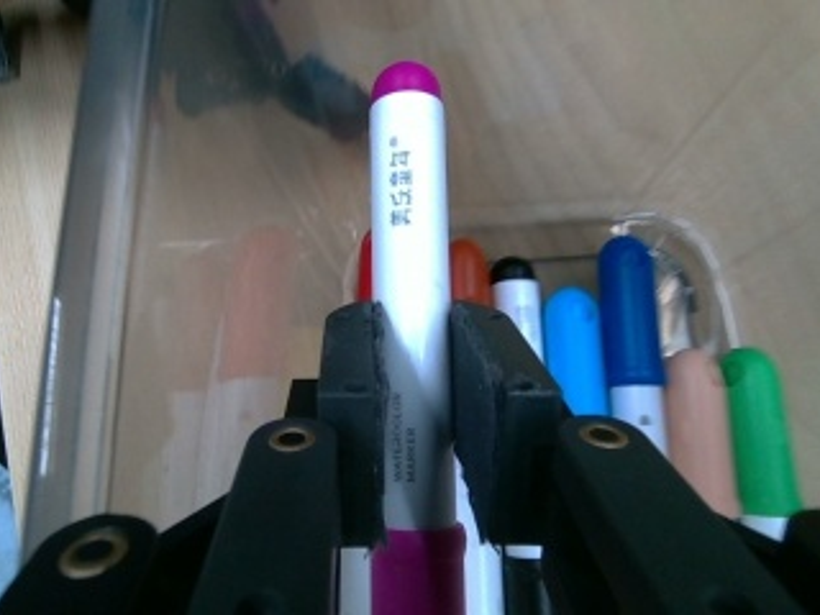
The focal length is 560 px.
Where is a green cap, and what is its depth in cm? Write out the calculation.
Position in the image: (764, 467)
Edges: (744, 350), (773, 517)
Size in the image = √((773 - 744)² + (517 - 350)²) = 169 px
Real size ≈ 4.6 cm
Depth = focal length · real size / size in the image = 560 · 4.6 / 169 = 15.2 cm
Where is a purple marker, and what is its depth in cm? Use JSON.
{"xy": [416, 582], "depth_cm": 9.0}
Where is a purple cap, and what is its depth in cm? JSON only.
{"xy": [406, 75], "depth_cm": 12.5}
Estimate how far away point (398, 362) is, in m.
0.101
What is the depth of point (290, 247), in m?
0.202
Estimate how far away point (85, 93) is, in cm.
7.3
